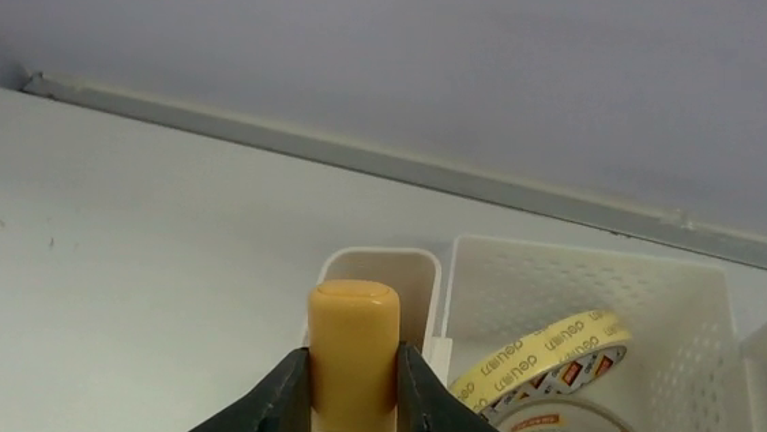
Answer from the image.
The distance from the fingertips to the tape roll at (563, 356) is 126 mm.
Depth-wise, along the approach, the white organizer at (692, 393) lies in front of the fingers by 37 mm.
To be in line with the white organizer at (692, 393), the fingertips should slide 149 mm right.
